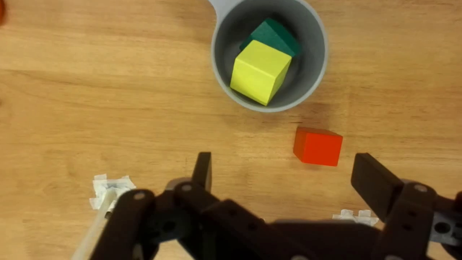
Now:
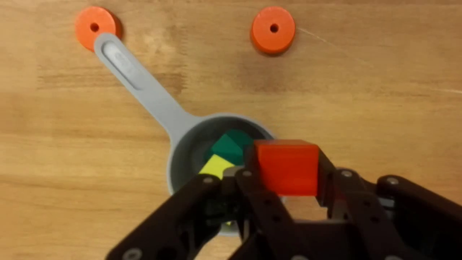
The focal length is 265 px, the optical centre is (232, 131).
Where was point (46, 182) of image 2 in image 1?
[77, 80]
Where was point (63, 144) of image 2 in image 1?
[95, 41]
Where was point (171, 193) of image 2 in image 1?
[215, 68]
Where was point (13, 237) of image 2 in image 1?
[44, 135]
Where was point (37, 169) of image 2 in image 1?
[69, 66]
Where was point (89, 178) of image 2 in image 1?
[121, 77]
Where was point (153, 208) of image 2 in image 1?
[183, 108]
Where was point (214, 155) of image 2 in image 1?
[253, 41]
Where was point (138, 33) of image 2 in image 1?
out of view
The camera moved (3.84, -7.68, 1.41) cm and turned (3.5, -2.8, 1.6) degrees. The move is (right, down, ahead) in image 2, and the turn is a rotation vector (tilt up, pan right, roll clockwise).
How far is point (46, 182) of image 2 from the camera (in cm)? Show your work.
In image 1: (77, 80)
Lens distortion: small
With the camera's turn undone = (77, 80) rotated by (-3.5, 2.8, -1.6) degrees = (94, 102)
Shift in y = 102 − 182 = -80 px
Pixels from centre = 102 − 131 = -29 px
Depth = (focal length × move down − pixels from centre × move ahead) / shift = (265 × (-7.68) − (-29) × 1.41) / (-80) = (-2035.2 − (-40.89)) / (-80) = -1994.31 / (-80) = 24.9 cm
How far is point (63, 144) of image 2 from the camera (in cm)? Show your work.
In image 1: (95, 41)
Lens distortion: small
With the camera's turn undone = (95, 41) rotated by (-3.5, 2.8, -1.6) degrees = (111, 64)
Shift in y = 64 − 144 = -80 px
Pixels from centre = 64 − 131 = -67 px
Depth = (focal length × move down − pixels from centre × move ahead) / shift = (265 × (-7.68) − (-67) × 1.41) / (-80) = (-2035.2 − (-94.47)) / (-80) = -1940.73 / (-80) = 24.3 cm
